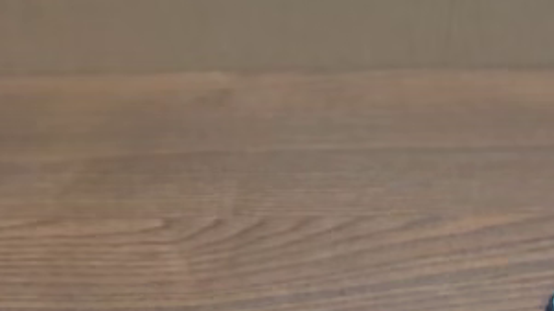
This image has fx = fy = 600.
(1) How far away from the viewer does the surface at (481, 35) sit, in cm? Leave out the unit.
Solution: 60.8
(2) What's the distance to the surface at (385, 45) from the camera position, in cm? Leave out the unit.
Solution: 61.3
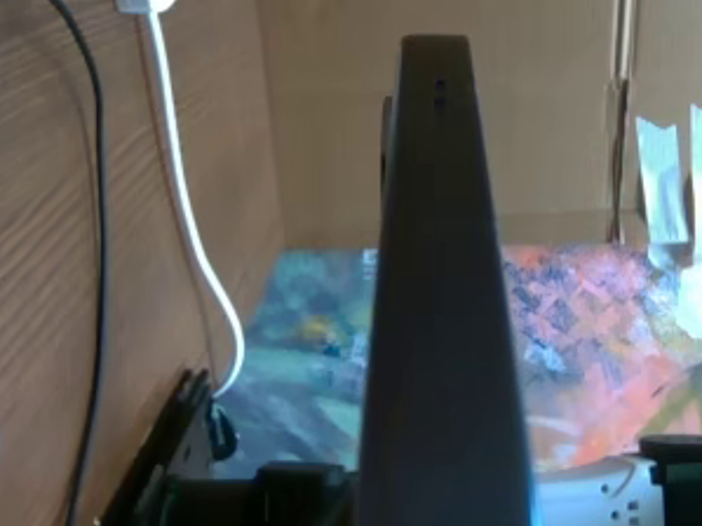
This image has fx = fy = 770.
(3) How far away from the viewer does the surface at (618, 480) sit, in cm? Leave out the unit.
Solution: 49.9
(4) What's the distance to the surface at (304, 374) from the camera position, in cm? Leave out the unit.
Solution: 112.6
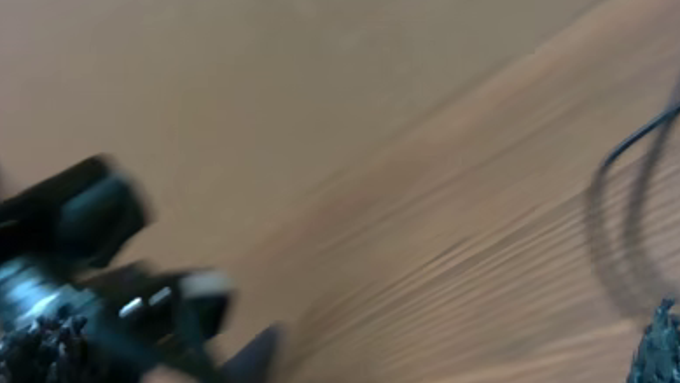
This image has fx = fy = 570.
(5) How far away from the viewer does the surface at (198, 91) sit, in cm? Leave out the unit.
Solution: 76.9
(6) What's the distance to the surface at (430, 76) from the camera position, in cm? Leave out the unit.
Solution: 65.4
